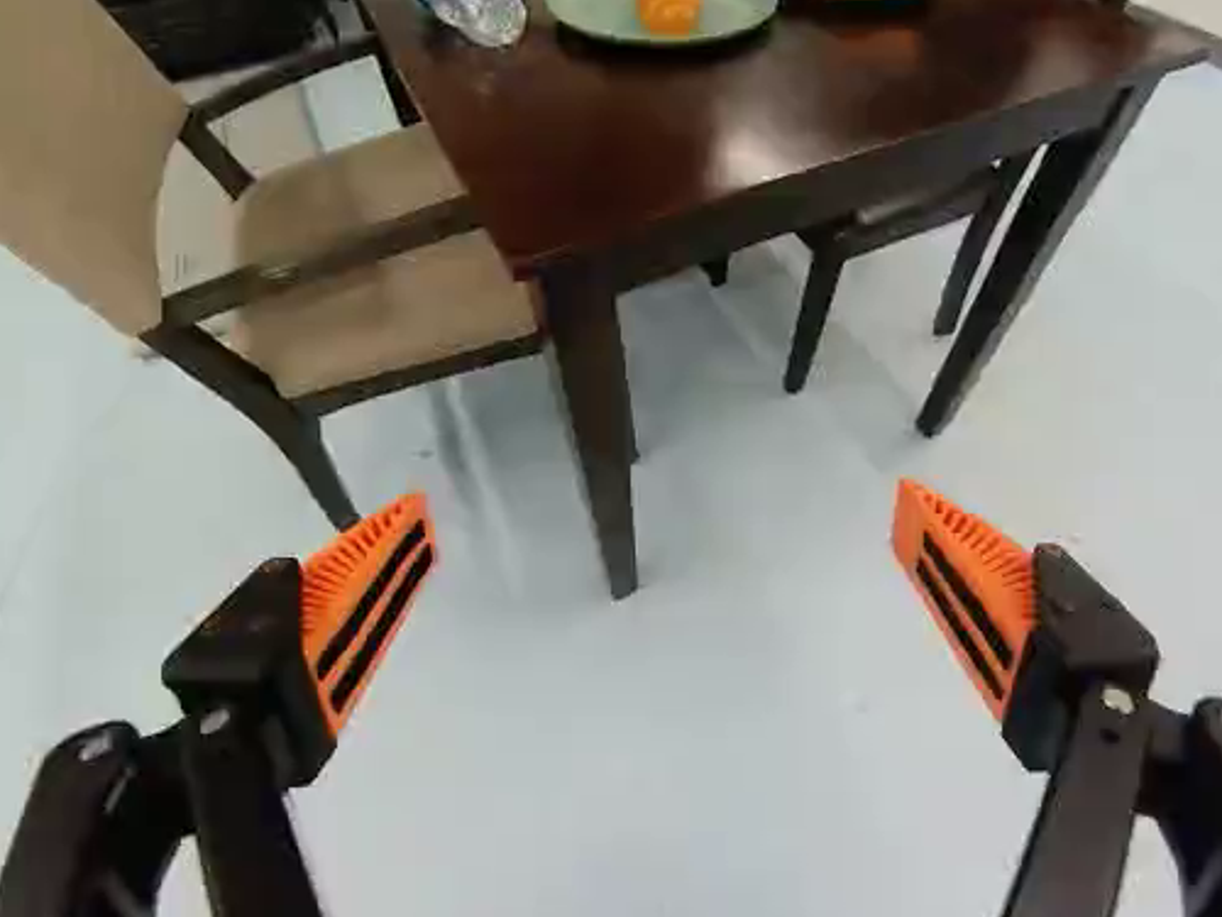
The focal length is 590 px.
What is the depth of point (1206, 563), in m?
0.97
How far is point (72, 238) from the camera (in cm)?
50.7
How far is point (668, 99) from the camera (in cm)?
52.2
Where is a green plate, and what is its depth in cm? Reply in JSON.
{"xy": [587, 1], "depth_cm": 65.4}
